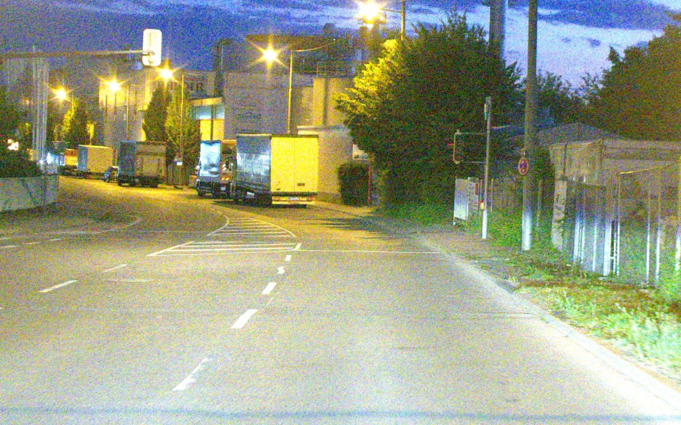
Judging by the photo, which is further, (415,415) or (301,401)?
(301,401)

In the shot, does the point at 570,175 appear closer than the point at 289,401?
No

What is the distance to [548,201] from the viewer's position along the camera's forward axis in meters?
42.6

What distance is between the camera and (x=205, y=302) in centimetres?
2268

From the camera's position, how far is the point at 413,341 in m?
17.4

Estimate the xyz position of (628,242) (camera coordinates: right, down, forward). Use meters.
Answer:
(5.07, 0.52, 29.13)

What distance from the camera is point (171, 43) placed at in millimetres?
50228

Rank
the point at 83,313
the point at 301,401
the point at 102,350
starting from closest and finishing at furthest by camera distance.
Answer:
the point at 301,401 → the point at 102,350 → the point at 83,313

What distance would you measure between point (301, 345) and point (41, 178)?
160 feet

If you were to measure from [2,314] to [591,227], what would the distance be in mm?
17127

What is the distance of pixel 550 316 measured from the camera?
68.9ft

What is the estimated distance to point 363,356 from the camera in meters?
15.7

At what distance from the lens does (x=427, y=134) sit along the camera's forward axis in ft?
212

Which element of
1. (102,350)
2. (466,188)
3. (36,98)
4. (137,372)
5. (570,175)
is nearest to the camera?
(137,372)

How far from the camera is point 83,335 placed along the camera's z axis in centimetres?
1745

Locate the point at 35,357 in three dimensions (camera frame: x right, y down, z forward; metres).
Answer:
(-2.74, 1.30, 15.01)

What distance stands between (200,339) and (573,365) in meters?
4.12

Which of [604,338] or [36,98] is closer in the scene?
[604,338]

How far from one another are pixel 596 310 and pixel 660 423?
8.84 metres

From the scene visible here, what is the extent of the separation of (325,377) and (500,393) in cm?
171

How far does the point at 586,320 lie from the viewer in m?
18.9

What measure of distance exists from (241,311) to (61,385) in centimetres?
811

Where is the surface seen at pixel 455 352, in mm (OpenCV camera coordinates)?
(1125, 1366, 16287)
